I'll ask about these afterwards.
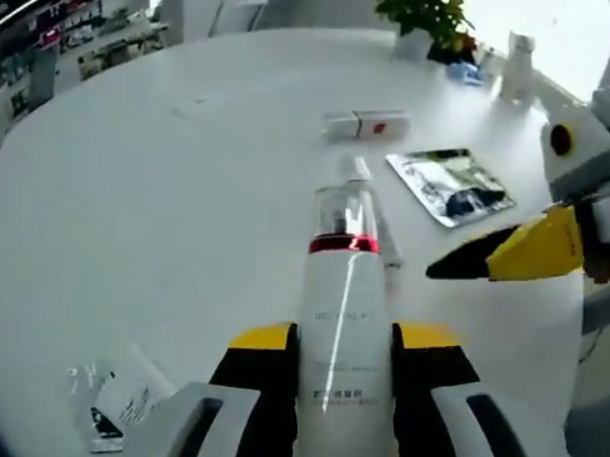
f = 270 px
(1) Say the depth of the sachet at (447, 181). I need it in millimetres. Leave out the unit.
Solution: 268
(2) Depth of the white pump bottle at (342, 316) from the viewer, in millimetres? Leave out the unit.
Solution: 97
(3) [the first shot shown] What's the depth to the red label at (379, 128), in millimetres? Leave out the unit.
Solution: 311
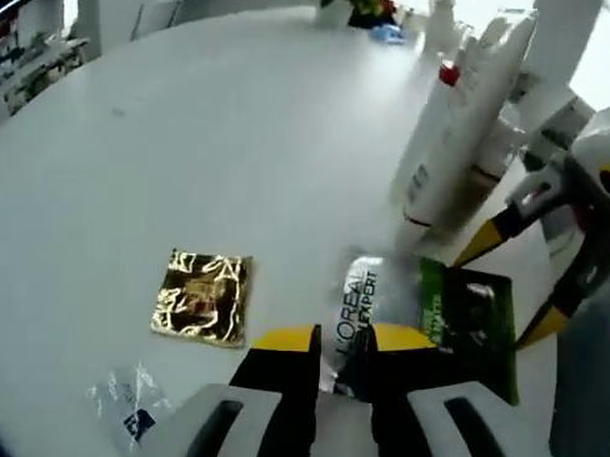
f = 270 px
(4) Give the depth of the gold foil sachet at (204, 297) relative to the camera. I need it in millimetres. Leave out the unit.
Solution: 160
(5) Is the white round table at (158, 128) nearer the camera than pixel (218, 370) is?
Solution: Nope
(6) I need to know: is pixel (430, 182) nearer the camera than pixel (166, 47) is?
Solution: Yep
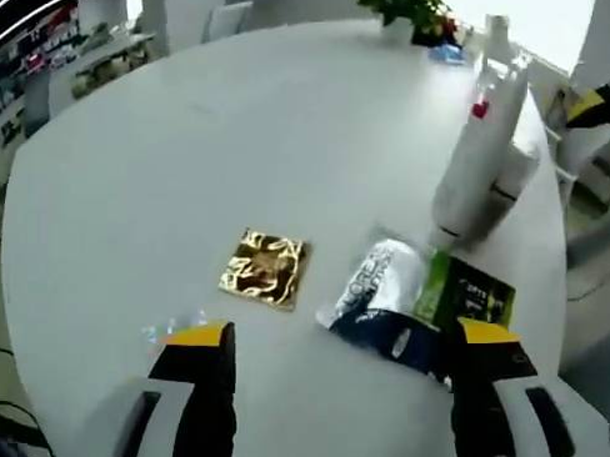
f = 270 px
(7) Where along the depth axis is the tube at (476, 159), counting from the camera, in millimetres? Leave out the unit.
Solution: 146
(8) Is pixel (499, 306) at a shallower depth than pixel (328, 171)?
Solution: Yep
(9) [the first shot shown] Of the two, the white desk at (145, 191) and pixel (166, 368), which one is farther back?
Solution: white desk at (145, 191)
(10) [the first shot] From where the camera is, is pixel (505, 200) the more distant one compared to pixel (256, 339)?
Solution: Yep
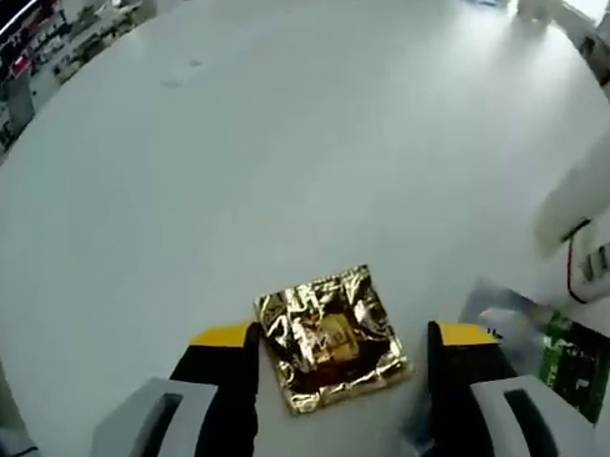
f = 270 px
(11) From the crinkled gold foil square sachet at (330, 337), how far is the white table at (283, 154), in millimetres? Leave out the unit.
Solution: 121
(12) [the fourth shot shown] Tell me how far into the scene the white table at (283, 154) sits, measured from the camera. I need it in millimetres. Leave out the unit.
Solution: 176
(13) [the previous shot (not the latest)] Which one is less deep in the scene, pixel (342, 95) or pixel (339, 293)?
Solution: pixel (339, 293)
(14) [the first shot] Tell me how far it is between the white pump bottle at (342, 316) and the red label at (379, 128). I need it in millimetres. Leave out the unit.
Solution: 280
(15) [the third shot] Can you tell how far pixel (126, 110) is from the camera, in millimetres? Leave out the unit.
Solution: 422
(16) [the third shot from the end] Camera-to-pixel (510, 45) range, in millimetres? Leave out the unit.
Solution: 67
